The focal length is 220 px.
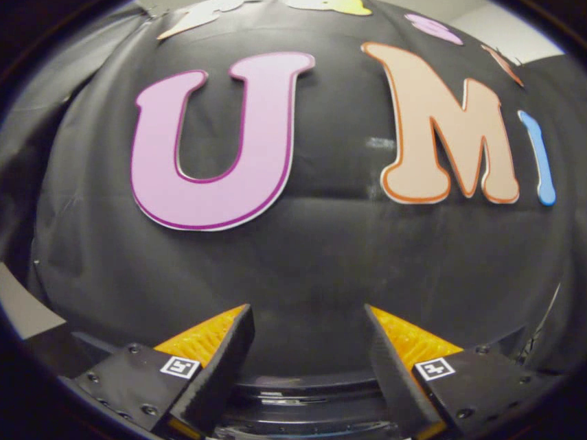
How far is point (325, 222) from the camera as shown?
0.827ft

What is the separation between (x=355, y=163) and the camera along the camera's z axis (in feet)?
0.813

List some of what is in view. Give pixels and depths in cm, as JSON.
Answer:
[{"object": "black cloth wall", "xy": [325, 258], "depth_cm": 25.4}]

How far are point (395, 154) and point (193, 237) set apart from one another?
10.80 inches

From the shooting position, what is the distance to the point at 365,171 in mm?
248

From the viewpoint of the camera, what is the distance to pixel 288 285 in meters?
0.256

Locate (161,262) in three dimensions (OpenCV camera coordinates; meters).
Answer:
(-0.179, 0.063, 0.261)

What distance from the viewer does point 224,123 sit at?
253mm

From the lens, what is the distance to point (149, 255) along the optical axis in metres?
0.262

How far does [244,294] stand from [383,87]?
36.6 centimetres

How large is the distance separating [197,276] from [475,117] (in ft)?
1.613

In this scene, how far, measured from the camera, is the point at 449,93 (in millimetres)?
229

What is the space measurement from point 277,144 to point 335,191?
0.302ft

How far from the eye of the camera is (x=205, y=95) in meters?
0.254

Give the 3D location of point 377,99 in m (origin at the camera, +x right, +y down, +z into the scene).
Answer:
(0.106, -0.185, 0.243)
